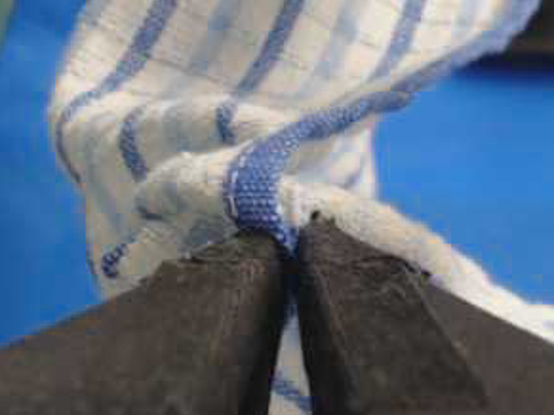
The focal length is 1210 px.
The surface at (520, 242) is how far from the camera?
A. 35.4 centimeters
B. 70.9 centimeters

B.

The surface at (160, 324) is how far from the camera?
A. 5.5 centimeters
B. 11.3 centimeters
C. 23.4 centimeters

B.

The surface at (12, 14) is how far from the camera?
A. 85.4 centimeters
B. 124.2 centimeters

A.

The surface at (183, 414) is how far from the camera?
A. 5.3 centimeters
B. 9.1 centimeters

B.

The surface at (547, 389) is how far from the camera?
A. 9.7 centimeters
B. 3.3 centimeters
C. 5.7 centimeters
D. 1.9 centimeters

A.

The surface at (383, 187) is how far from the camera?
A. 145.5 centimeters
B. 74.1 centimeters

B.

